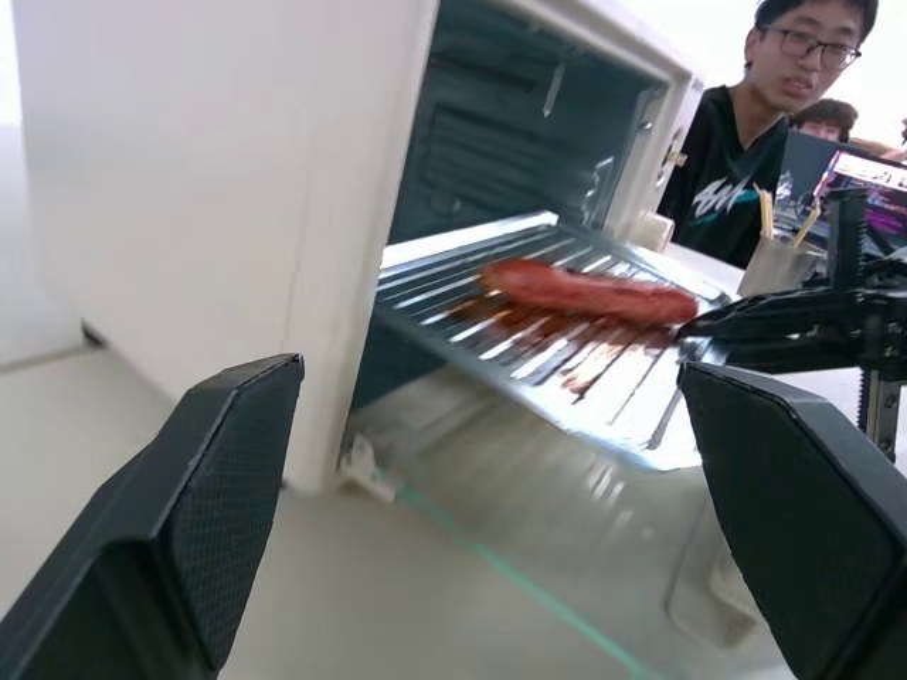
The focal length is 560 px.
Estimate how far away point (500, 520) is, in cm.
25.0
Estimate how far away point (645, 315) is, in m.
0.292
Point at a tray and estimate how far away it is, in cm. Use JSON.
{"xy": [597, 376], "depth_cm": 24.1}
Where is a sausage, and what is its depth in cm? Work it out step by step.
Position in the image: (530, 282)
Endpoints: (481, 273), (697, 313)
Size in the image = √((697 − 481)² + (313 − 273)²) = 220 px
True size ≈ 11.6 cm
Distance = focal length × true size ÷ size in the image = 560 × 11.6 ÷ 220 = 29.5 cm
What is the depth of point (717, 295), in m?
0.351
